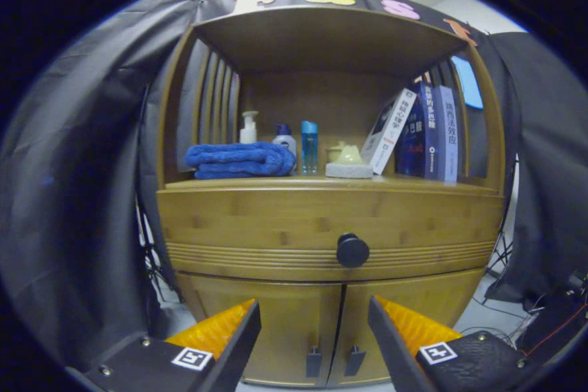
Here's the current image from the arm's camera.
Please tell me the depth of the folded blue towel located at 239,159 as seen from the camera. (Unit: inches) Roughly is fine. approx. 12 inches
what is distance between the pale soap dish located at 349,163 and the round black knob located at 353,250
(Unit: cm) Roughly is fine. approx. 15 centimetres
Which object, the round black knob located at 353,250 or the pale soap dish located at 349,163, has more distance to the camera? the pale soap dish
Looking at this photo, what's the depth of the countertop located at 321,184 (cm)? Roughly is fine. approx. 26 centimetres
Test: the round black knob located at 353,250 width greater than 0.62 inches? yes
